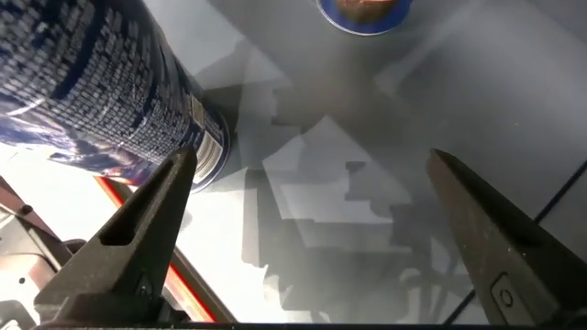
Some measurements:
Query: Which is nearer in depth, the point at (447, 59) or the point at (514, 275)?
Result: The point at (514, 275) is closer.
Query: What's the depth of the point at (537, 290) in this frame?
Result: It's roughly 6.6 centimetres from the lens.
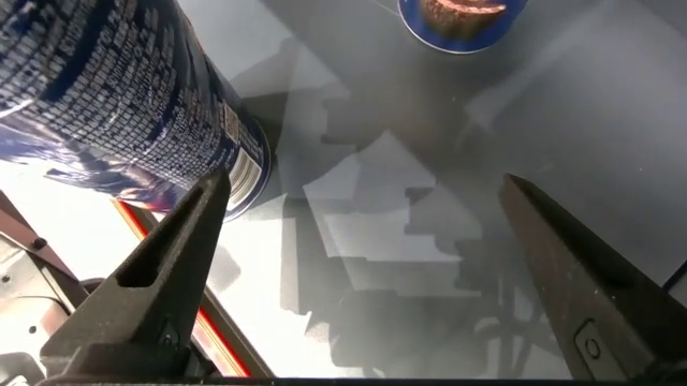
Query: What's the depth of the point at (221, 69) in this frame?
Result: It's roughly 20.5 centimetres from the lens.
